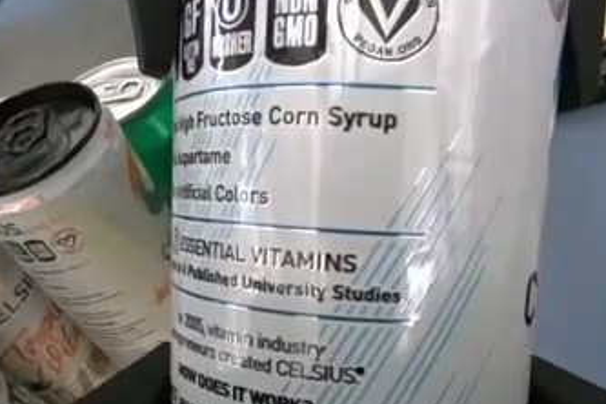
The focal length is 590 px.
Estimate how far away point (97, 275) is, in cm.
20.8
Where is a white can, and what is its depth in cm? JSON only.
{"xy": [372, 42], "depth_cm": 6.7}
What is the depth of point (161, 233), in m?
0.215
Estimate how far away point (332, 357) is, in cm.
7.0
